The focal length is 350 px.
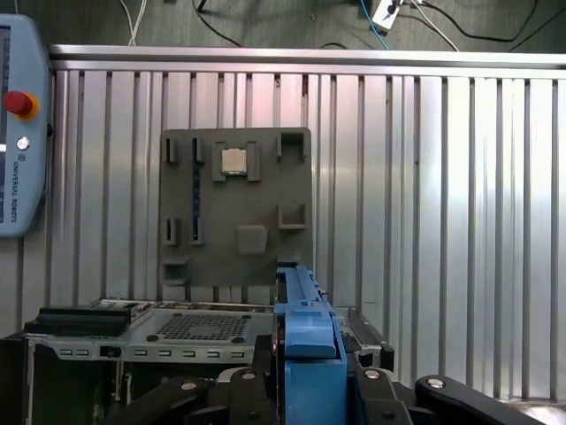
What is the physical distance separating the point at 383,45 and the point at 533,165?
40.63 inches

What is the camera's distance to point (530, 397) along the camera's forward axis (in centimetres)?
49.0

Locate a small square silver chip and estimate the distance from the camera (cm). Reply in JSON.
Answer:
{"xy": [233, 161], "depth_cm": 47.4}

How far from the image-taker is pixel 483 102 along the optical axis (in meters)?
0.499

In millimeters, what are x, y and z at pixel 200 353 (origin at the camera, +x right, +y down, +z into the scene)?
(-73, 124, 316)

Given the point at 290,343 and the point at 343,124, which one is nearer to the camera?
the point at 290,343

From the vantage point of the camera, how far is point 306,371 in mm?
118

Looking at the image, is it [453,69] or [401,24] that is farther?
[401,24]

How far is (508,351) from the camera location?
0.492 m

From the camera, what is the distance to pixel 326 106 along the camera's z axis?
1.632 ft

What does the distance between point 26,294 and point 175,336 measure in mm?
296

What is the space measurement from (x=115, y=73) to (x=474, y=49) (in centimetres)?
139.0

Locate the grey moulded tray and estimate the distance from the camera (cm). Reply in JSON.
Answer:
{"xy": [233, 212], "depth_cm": 48.4}

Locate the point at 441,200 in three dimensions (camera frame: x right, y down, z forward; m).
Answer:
(0.228, -0.023, 0.496)

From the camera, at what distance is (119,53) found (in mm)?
494

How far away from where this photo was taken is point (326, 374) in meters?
0.118

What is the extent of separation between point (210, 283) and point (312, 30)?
1199 mm

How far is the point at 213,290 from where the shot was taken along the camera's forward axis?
48.9 centimetres

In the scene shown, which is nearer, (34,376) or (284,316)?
(284,316)
